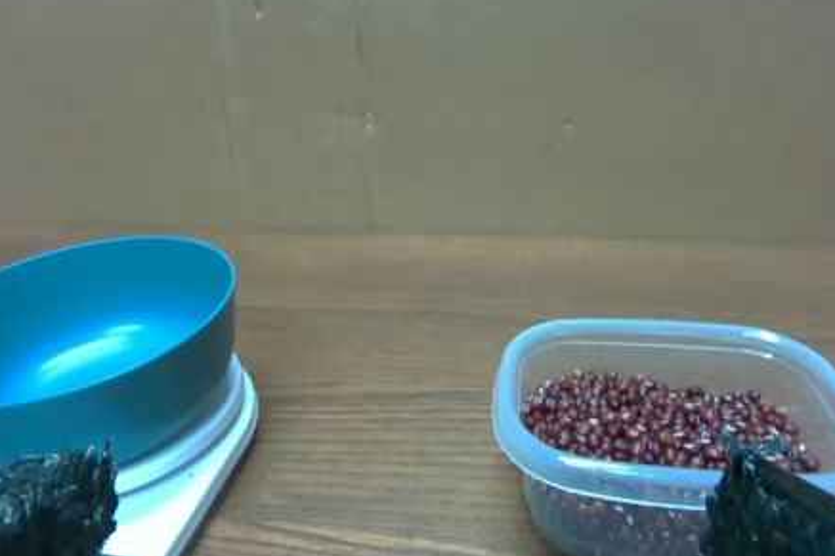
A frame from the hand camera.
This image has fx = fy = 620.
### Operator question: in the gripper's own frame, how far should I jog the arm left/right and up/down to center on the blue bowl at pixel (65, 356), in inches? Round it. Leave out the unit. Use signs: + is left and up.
[+9, -6]

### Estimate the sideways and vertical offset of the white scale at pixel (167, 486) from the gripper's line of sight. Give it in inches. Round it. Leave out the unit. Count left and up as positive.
[+5, -7]

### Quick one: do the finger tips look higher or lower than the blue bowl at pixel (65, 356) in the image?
lower

